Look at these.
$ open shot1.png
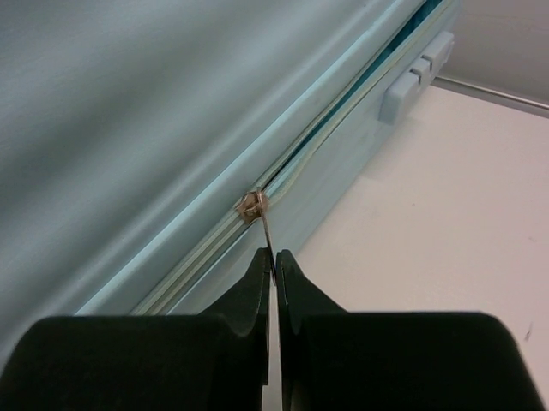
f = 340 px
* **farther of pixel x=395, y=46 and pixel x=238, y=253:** Pixel x=395, y=46
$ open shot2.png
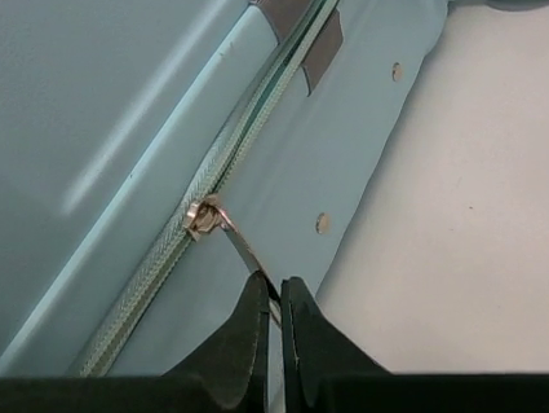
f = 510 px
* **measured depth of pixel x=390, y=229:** 263 millimetres
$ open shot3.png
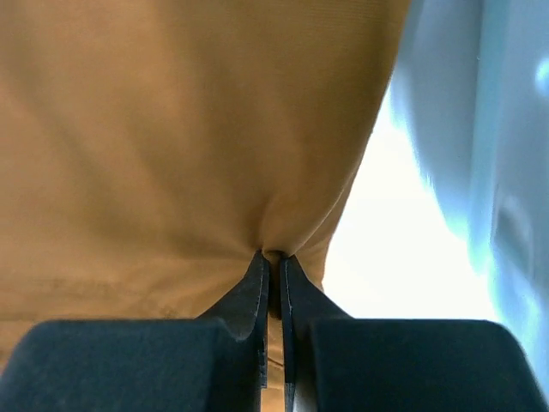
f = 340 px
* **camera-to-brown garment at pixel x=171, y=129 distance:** 123 millimetres
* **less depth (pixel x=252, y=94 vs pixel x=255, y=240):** Pixel x=252, y=94
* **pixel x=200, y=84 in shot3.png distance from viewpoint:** 116 millimetres
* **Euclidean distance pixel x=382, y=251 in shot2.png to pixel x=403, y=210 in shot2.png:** 26 millimetres
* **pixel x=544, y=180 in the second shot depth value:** 241 millimetres
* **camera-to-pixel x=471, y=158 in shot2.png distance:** 267 millimetres
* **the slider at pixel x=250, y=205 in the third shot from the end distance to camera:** 151 millimetres
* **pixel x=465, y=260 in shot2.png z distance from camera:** 234 millimetres
